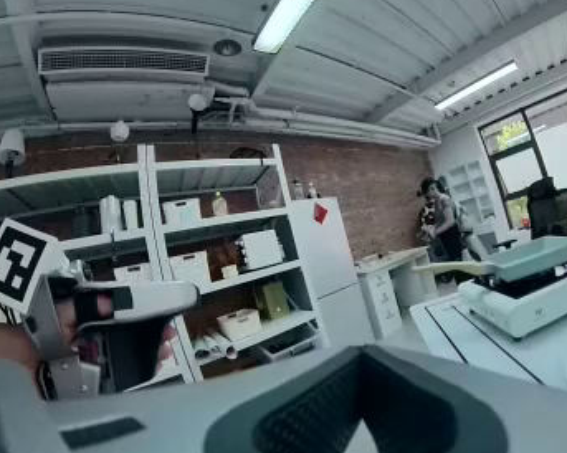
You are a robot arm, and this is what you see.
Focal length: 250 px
The stove at [543, 295] lies at roughly 0.27 m from the camera.
The vector from pixel [424, 162] to the stove at [543, 295] has a length of 4.73 m.
The z-distance from the camera to pixel [164, 113] is 2.21 m.
A straight line from pixel [361, 161] to pixel [367, 133] would be 0.42 m long.
The estimated distance from pixel [376, 271] to pixel [377, 128] is 2.04 m.
A straight line from pixel [164, 113] to pixel [389, 143] would be 3.19 m long.
The depth at pixel [361, 161] is 3.43 m.
